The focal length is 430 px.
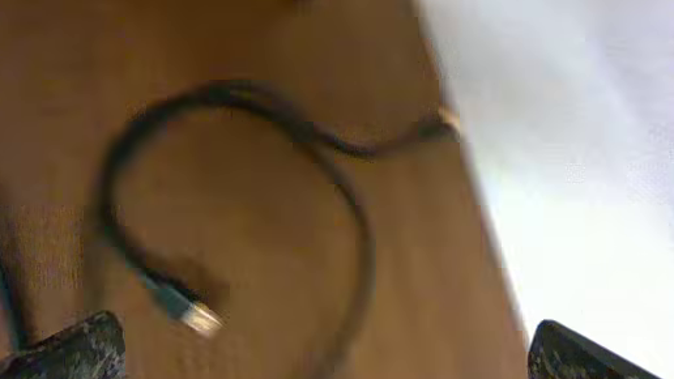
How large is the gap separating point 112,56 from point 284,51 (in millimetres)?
106

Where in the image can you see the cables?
(366,254)

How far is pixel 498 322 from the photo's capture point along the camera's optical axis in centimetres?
29.8

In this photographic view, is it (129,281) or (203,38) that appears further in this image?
(203,38)

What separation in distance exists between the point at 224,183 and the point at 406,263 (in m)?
0.127

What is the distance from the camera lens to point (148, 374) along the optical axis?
18.8 centimetres

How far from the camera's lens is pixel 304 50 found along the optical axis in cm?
29.6

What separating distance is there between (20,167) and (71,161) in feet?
0.066

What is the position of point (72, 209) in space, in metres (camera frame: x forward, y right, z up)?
(0.195, -0.123, -0.009)

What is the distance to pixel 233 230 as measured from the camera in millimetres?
229

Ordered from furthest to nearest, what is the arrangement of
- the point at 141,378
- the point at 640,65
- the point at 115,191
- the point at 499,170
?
1. the point at 499,170
2. the point at 640,65
3. the point at 115,191
4. the point at 141,378

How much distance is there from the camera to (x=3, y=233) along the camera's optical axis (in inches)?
7.07

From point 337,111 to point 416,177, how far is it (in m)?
0.073

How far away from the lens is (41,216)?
0.618ft

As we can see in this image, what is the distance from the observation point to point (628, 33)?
0.795ft

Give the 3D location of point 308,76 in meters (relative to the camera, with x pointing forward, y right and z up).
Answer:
(0.290, -0.019, 0.077)

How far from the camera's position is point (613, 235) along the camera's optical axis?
10.09 inches

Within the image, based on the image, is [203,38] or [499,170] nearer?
[203,38]
